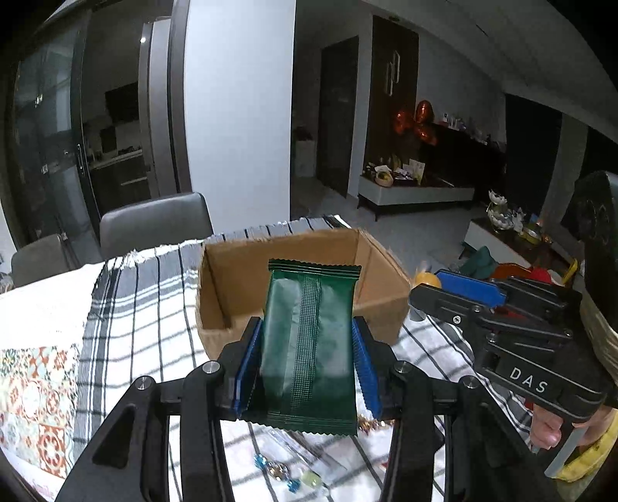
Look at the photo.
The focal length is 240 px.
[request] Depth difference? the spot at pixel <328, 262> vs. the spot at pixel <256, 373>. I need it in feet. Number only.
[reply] 1
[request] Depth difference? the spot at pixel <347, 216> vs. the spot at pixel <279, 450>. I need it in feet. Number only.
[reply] 7
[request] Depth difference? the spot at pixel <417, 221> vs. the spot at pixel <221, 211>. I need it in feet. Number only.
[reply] 4
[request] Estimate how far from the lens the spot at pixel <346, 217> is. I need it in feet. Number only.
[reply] 8
